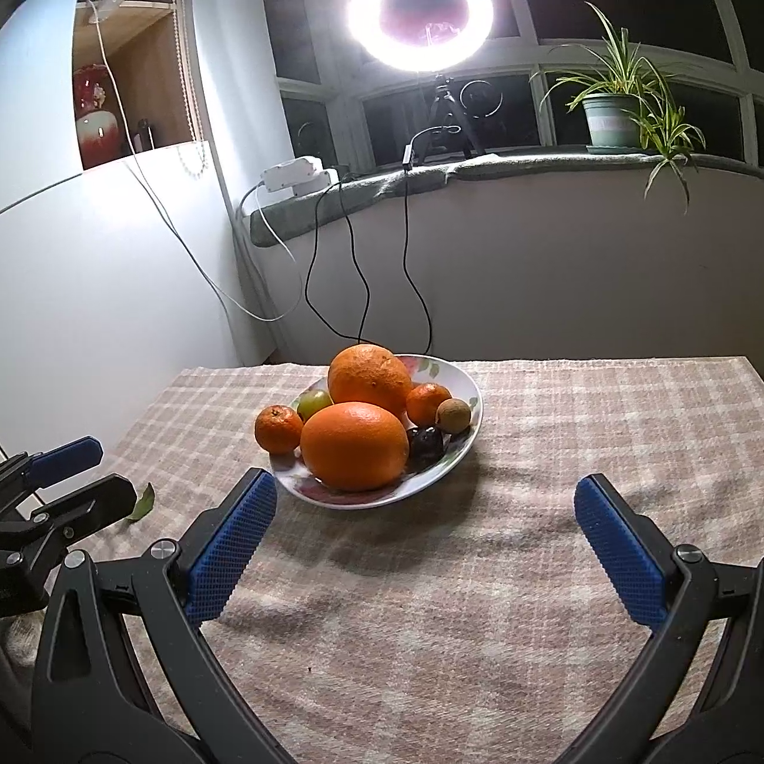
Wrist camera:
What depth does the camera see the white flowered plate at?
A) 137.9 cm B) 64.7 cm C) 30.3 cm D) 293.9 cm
C)
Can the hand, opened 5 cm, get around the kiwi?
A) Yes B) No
A)
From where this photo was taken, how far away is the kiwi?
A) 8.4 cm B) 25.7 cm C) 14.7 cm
B)
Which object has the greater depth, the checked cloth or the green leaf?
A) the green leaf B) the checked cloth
A)
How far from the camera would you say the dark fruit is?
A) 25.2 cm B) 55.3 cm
A)
